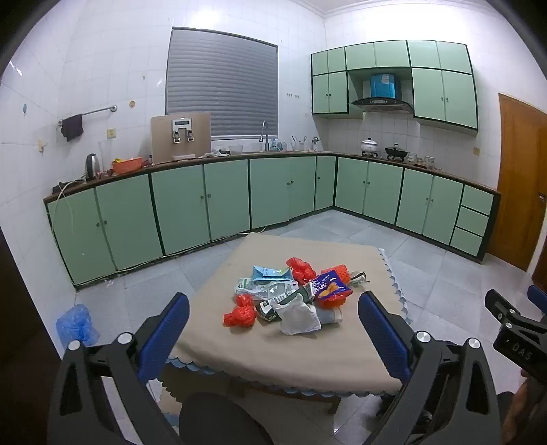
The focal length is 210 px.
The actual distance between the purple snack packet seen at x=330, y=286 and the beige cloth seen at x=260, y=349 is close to 20.4 cm.
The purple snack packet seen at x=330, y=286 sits 44.4 cm from the camera.
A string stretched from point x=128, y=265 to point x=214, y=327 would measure 138.3 cm.
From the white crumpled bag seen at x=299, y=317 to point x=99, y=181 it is 150.2 cm.
